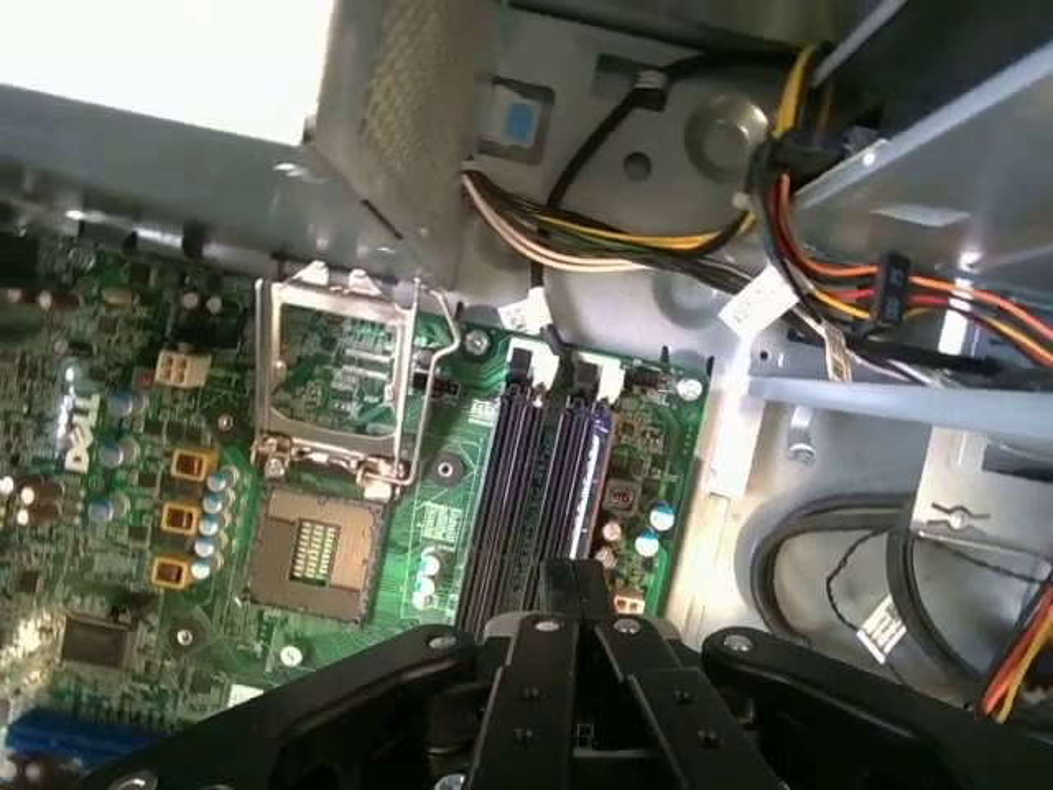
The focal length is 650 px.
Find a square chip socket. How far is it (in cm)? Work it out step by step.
Position in the image: (316, 550)
Edges: (255, 541), (374, 566)
Size in the image = sqrt((374 - 255)^2 + (566 - 541)^2) = 122 px
True size: about 4.0 cm
Distance = focal length * true size / size in the image = 650 * 4.0 / 122 = 21.3 cm
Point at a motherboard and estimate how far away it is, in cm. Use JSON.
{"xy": [221, 527], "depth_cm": 21.5}
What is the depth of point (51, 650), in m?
0.219
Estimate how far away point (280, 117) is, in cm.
7.1
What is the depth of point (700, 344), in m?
0.226
